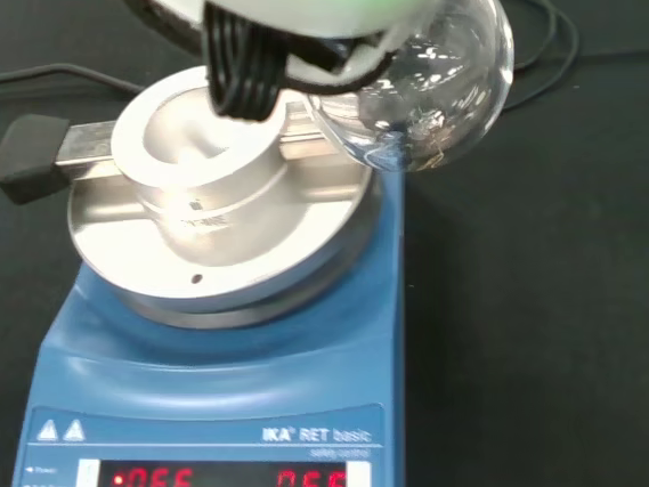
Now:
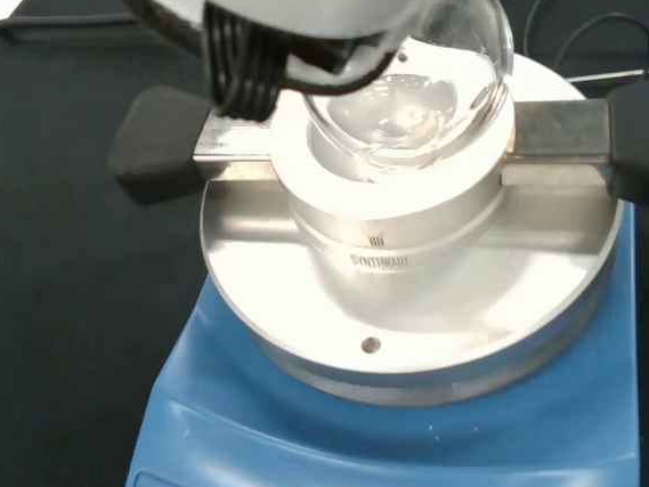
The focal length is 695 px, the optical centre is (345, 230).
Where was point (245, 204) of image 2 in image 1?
[103, 197]
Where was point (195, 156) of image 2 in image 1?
[57, 162]
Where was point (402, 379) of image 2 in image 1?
[222, 300]
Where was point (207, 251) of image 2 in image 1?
[74, 233]
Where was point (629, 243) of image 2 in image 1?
[393, 198]
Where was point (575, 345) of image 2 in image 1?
[354, 269]
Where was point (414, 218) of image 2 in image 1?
[219, 185]
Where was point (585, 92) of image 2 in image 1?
hidden
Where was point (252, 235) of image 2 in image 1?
[110, 217]
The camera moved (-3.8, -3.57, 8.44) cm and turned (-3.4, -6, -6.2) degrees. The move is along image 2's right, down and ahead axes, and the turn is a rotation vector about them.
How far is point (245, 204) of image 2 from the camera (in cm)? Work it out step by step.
In image 1: (103, 197)
Lens distortion: small
With the camera's turn undone = (103, 197) rotated by (3.4, 6, 6.2) degrees = (188, 136)
Parallax in y = 136 − 204 = -68 px
Pixels from centre = 136 − 230 = -94 px
Depth = (focal length × move down − pixels from centre × move ahead) / parallax = (695 × (-3.57) − (-94) × 8.44) / (-68) = (-2481.15 − (-793.36)) / (-68) = -1687.79 / (-68) = 24.8 cm
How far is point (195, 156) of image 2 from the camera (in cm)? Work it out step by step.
In image 1: (57, 162)
Lens distortion: small
With the camera's turn undone = (57, 162) rotated by (3.4, 6, 6.2) degrees = (148, 97)
Parallax in y = 97 − 156 = -59 px
Pixels from centre = 97 − 230 = -133 px
Depth = (focal length × move down − pixels from centre × move ahead) / parallax = (695 × (-3.57) − (-133) × 8.44) / (-59) = (-2481.15 − (-1122.52)) / (-59) = -1358.63 / (-59) = 23.0 cm
